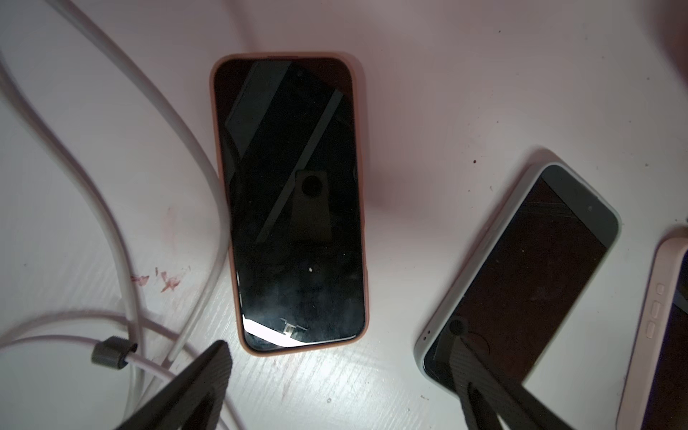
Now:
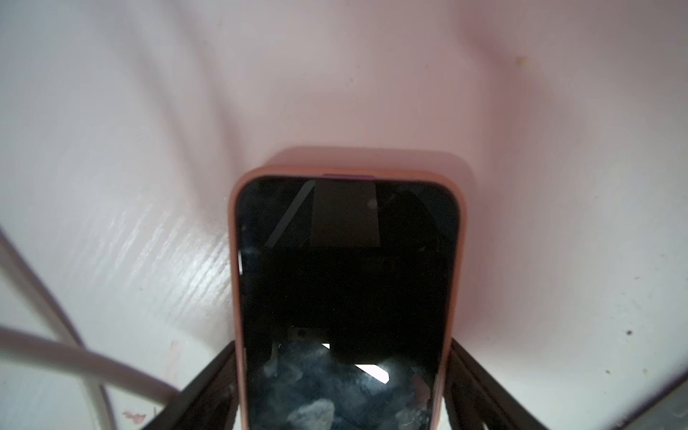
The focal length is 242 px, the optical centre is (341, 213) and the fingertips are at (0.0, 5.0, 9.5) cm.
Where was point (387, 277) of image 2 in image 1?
[315, 128]
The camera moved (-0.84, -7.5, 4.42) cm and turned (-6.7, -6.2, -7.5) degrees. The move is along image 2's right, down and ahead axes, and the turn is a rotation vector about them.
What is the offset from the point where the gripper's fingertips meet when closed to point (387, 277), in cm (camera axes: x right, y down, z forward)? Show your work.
In image 1: (315, 128)
Lens distortion: small
Corrected for the turn = (315, 128) rotated by (6.7, 6.2, 7.5) degrees = (354, 94)
Shift in y = 94 - 277 = -183 px
Pixels from centre = 94 - 213 = -119 px
Depth = (focal length * move down - pixels from centre * move ahead) / shift = (242 * (-7.5) - (-119) * 4.42) / (-183) = (-1815 - (-525.98)) / (-183) = -1289.02 / (-183) = 7.0 cm
Right of the camera ≈ 1.3 cm
Down from the camera ≈ 1.7 cm
From the fingertips = (right, down, depth) - fingertips = (1.3, 1.7, 7.0) - (0.0, 5.0, 9.5) = (1.3, -3.3, -2.5) cm
Is that point where the fingertips would close? no
